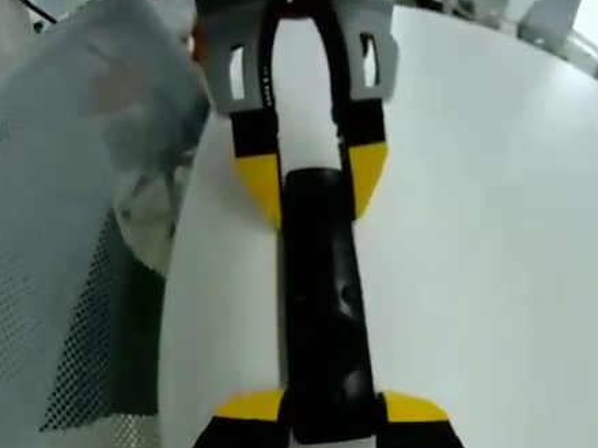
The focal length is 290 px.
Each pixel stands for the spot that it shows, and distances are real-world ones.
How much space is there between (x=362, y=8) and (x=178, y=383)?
200mm

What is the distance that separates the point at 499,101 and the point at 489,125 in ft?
0.26

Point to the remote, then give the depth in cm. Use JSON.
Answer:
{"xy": [326, 297], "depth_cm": 12.4}

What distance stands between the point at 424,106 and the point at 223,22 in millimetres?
203

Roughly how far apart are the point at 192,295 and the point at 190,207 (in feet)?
0.20

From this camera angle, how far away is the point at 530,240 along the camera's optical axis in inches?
6.04

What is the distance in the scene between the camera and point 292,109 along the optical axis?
0.23 m

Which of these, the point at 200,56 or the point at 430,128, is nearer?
the point at 200,56

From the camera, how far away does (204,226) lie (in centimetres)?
16.9

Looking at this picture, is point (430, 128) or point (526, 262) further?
point (430, 128)

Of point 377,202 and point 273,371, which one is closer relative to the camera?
point 273,371

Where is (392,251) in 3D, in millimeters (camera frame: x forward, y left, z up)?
(154, -52, -15)

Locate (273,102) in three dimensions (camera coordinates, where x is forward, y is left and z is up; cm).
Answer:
(13.7, 1.4, 6.2)

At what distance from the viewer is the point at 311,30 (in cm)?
36.4

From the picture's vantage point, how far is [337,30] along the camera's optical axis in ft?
0.38

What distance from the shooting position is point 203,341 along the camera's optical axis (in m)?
0.13

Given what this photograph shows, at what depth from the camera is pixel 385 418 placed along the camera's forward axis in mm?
74

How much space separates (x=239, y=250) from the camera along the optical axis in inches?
6.22
